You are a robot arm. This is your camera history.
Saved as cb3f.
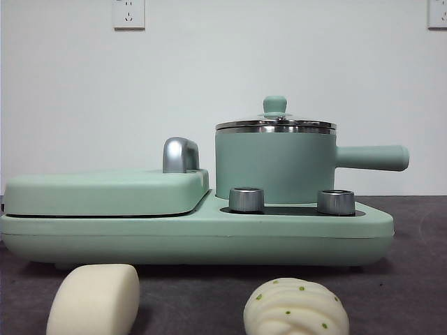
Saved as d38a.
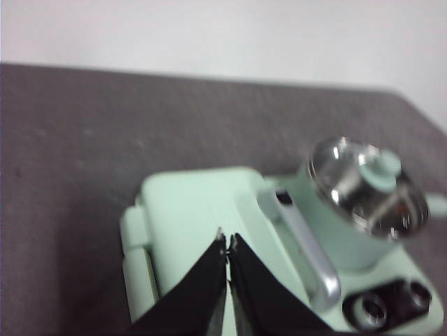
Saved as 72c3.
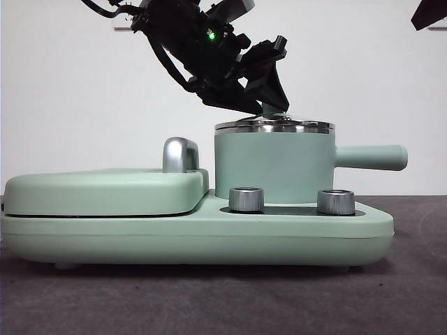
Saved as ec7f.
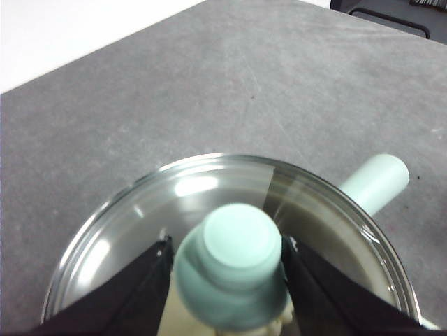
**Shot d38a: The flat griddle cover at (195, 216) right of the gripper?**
no

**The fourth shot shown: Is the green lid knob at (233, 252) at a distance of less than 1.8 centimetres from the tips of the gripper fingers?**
no

